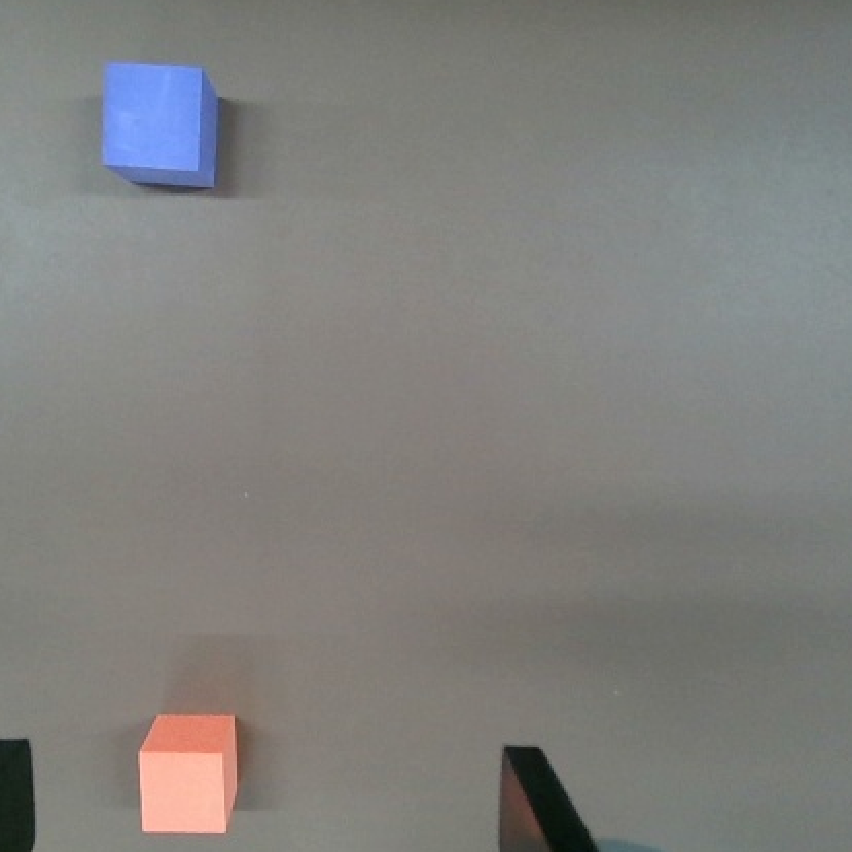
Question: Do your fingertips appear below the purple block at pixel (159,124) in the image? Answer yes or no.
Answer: yes

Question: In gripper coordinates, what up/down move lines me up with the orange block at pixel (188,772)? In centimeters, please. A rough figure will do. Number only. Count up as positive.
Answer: -20

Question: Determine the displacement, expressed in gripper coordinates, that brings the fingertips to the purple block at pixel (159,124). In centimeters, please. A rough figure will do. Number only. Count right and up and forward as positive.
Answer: [-9, 23, 35]

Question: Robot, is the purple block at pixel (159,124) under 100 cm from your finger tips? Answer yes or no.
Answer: yes

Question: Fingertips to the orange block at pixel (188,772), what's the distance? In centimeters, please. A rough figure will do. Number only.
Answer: 44

